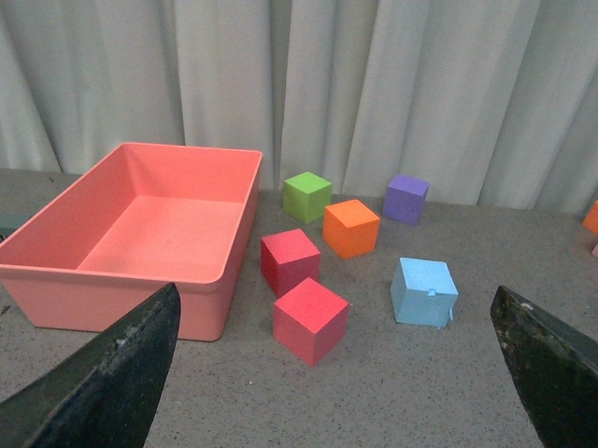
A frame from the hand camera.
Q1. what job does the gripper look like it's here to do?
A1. putting blocks in a bin

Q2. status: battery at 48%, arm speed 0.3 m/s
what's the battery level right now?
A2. 48%

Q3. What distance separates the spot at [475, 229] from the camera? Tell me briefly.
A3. The spot at [475, 229] sits about 25.9 inches away.

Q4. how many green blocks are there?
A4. there is one green block.

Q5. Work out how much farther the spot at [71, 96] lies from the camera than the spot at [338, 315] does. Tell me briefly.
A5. 11.3 inches more distance.

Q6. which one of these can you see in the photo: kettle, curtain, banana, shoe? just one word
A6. curtain

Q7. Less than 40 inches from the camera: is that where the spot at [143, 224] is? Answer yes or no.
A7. yes

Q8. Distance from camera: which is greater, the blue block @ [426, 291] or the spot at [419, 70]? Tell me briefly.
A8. I'd go with the spot at [419, 70].

